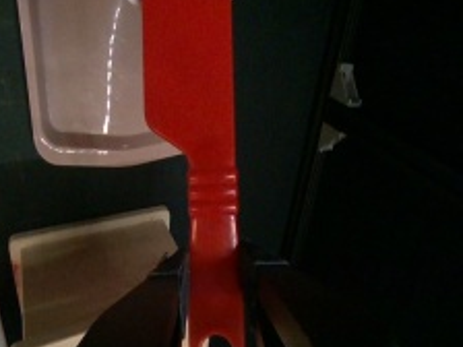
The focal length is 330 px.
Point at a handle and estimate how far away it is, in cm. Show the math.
Pixel: (215, 294)
Edge pixels: (191, 287), (240, 287)
Apparent span = 240 - 191 = 49 px
Real span: about 2.0 cm
Depth = focal length * real span / apparent span = 330 * 2.0 / 49 = 13.5 cm
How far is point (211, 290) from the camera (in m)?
0.131
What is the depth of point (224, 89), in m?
0.128
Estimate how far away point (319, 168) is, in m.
0.397
